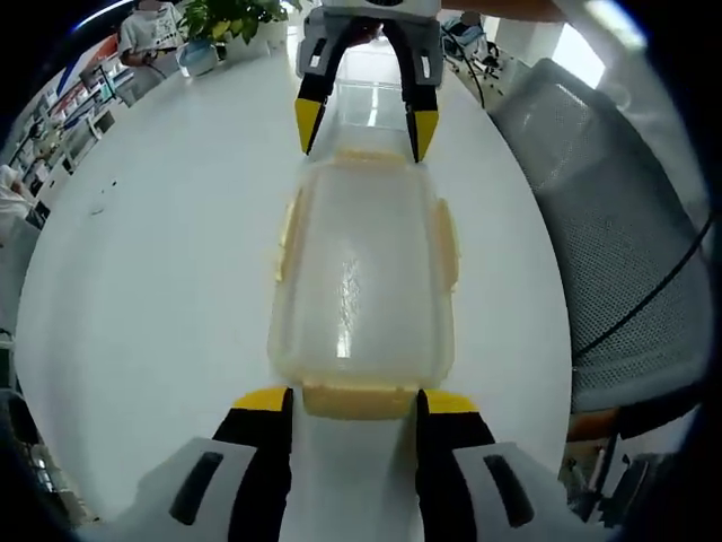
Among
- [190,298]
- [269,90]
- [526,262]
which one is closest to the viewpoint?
[190,298]

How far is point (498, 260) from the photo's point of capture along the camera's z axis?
164mm

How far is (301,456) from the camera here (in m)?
0.108

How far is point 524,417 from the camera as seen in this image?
4.59 inches

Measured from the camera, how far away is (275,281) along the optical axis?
5.90 inches

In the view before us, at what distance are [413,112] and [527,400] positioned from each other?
0.764 feet

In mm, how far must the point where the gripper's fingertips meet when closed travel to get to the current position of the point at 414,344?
41

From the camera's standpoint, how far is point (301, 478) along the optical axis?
0.102 m

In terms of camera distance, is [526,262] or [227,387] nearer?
[227,387]

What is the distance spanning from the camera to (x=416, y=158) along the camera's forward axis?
0.187 meters

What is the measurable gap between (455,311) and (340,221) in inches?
4.01

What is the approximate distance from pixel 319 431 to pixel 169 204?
24.3 centimetres

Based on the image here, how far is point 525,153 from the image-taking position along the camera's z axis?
0.855 feet

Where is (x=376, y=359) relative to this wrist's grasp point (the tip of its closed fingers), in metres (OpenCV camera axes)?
(0.014, -0.004, 0.009)

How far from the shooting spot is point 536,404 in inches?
4.72

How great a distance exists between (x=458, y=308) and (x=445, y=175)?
0.420ft

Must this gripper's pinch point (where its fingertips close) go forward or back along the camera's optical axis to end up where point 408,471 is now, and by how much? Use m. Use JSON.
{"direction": "back", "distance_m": 0.019}

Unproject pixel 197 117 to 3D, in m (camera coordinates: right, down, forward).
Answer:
(-0.260, -0.264, 0.256)

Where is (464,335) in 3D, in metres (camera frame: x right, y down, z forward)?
(0.069, 0.037, 0.140)

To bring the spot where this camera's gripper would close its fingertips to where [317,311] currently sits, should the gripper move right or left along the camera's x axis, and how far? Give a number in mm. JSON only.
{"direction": "left", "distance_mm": 22}

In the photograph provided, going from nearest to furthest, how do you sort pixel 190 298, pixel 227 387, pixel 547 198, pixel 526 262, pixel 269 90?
pixel 227 387
pixel 190 298
pixel 526 262
pixel 547 198
pixel 269 90

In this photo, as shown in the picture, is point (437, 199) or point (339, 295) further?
point (437, 199)

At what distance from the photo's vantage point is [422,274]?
15.6 centimetres

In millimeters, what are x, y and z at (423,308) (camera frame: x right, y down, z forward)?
(42, 19, 147)

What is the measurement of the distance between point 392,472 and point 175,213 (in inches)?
10.67

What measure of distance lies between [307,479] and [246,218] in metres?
0.189

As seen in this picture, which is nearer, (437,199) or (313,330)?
(313,330)
